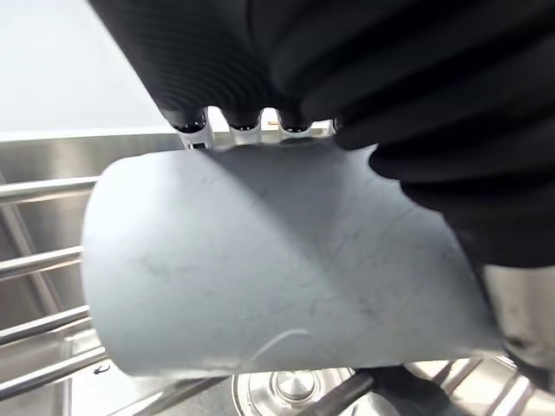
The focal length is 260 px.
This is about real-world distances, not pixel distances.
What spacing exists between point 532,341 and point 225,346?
0.100 meters

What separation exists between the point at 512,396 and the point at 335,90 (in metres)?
0.186

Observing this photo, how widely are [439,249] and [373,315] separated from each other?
29 millimetres

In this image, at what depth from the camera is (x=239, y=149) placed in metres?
0.097

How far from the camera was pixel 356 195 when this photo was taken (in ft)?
0.280

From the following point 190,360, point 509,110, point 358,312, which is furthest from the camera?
point 190,360

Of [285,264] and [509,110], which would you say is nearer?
[509,110]

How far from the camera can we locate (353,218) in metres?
0.083

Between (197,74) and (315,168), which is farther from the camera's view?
(315,168)

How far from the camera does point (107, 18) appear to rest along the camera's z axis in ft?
0.240

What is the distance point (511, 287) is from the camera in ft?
0.197

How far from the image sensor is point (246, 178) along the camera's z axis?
0.087 meters

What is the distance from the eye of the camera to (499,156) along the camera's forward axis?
54 millimetres

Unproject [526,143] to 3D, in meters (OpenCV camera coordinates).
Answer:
(0.055, -0.016, 0.058)

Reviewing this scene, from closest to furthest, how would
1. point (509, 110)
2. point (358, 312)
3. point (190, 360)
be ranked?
1. point (509, 110)
2. point (358, 312)
3. point (190, 360)

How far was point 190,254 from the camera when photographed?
0.102m

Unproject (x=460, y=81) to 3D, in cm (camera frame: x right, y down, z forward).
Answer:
(3.1, -2.3, 4.6)

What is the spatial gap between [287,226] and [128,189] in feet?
0.227

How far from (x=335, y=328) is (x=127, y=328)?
3.19 inches

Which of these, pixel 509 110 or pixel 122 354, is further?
pixel 122 354

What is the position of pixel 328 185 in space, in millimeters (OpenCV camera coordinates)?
(15, -10, 88)

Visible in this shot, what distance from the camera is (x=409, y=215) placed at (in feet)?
0.258

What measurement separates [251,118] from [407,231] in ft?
0.223
